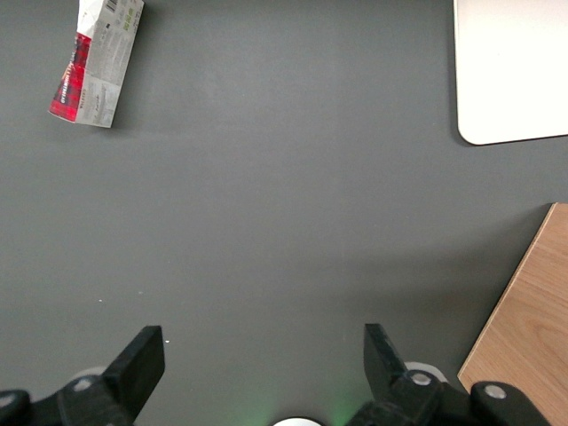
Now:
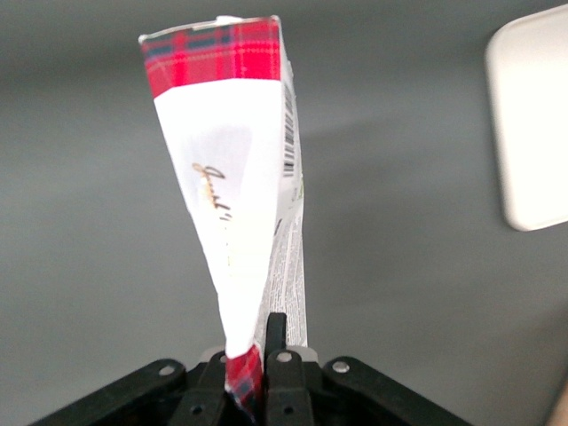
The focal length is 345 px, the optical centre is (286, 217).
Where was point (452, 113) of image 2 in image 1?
[419, 33]
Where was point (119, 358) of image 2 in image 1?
[131, 190]
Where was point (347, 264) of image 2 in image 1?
[318, 146]
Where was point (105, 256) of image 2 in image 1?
[137, 105]
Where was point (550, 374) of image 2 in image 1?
[485, 285]
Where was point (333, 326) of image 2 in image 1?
[299, 197]
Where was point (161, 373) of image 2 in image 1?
on the gripper
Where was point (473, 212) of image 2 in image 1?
[429, 120]
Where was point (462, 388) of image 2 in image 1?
[404, 281]
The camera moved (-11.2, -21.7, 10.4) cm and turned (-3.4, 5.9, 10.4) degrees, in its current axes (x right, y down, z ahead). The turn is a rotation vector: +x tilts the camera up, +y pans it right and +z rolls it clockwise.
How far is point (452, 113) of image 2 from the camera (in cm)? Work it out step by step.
In image 1: (419, 33)
Lens distortion: small
Corrected for the turn = (419, 33) rotated by (3.4, -5.9, -10.4) degrees = (347, -6)
Parallax in y = -6 − 113 = -119 px
Pixels from centre = -6 − 217 = -223 px
Depth = (focal length × move down − pixels from centre × move ahead) ÷ parallax = (345 × (-21.7) − (-223) × 10.4) ÷ (-119) = (-7486.5 − (-2319.2)) ÷ (-119) = -5167.3 ÷ (-119) = 43.4 cm
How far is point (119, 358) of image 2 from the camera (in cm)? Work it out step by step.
In image 1: (131, 190)
Lens distortion: small
Corrected for the turn = (131, 190) rotated by (3.4, -5.9, -10.4) degrees = (81, 201)
Parallax in y = 201 − 358 = -157 px
Pixels from centre = 201 − 217 = -16 px
Depth = (focal length × move down − pixels from centre × move ahead) ÷ parallax = (345 × (-21.7) − (-16) × 10.4) ÷ (-157) = (-7486.5 − (-166.4)) ÷ (-157) = -7320.1 ÷ (-157) = 46.6 cm
